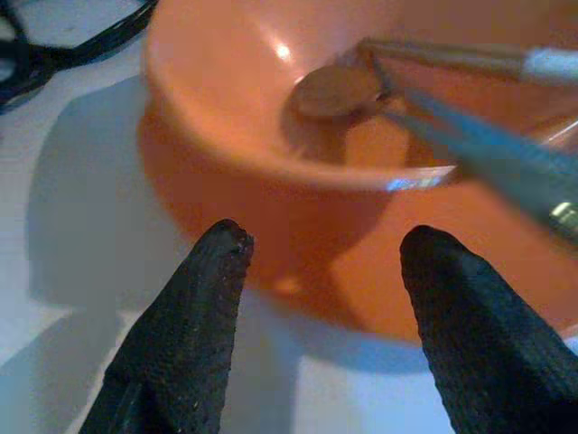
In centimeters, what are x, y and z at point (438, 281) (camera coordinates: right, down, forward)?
(3.2, 1.3, 8.0)

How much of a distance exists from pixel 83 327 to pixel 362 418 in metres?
0.115

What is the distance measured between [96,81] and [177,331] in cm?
25.9

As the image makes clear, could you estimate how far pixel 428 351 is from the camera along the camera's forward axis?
0.084m

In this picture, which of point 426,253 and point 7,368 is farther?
point 7,368

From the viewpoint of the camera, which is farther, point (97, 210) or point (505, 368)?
point (97, 210)

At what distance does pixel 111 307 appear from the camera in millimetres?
153

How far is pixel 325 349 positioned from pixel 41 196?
0.173 m

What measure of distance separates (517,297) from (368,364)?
0.234 feet

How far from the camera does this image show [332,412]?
12.1cm

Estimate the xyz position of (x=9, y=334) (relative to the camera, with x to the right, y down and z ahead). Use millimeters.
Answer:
(-120, 46, 152)

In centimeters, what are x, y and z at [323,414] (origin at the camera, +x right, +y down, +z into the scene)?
(1.0, 6.4, 12.1)

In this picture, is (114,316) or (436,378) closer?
(436,378)

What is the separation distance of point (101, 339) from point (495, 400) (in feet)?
0.463

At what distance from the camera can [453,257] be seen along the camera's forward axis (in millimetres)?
79

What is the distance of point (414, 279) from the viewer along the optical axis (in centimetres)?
9.3

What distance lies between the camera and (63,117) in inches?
9.36

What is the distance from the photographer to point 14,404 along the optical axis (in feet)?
0.445

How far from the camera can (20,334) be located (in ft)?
0.496

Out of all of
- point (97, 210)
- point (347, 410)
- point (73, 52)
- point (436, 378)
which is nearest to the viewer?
point (436, 378)

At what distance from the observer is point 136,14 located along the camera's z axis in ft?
0.946

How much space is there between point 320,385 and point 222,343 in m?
0.063

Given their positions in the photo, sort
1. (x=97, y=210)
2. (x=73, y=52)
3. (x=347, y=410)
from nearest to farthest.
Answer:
(x=347, y=410) → (x=97, y=210) → (x=73, y=52)
